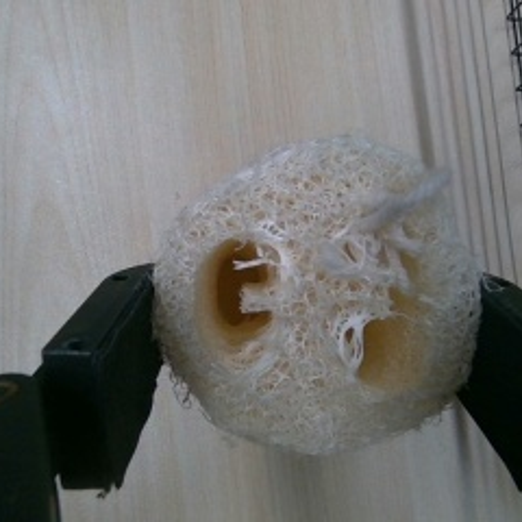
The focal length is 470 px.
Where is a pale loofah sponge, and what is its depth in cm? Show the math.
Pixel: (318, 275)
Edges: (163, 353), (462, 247)
Size in the image = √((462 - 163)² + (353 - 247)²) = 317 px
Actual size ≈ 5.4 cm
Depth = focal length · actual size / size in the image = 470 · 5.4 / 317 = 8.0 cm
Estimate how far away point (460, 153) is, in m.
0.170
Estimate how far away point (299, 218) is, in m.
0.074
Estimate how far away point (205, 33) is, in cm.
17.1
